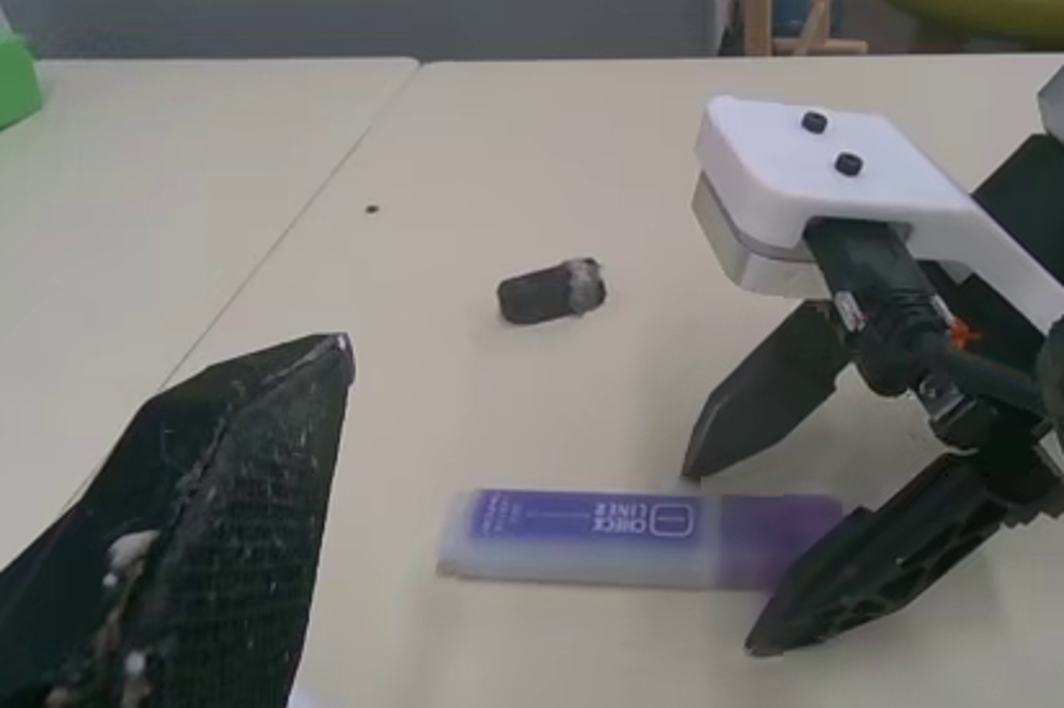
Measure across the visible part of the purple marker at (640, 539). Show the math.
Real size ≈ 2.6 cm
Opposite edges: (640, 584), (642, 494)
Size in pixels = √((642 - 640)² + (584 - 494)²) = 90 px
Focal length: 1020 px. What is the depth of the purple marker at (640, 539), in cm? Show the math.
Depth = focal length · real size / size in pixels = 1020 · 2.6 / 90 = 29.5 cm
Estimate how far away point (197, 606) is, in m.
0.065
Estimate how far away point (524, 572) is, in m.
0.277
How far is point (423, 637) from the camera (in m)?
0.264
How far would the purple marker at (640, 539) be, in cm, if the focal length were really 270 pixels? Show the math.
Depth = focal length · real size / size in pixels = 270 · 2.6 / 90 = 7.8 cm
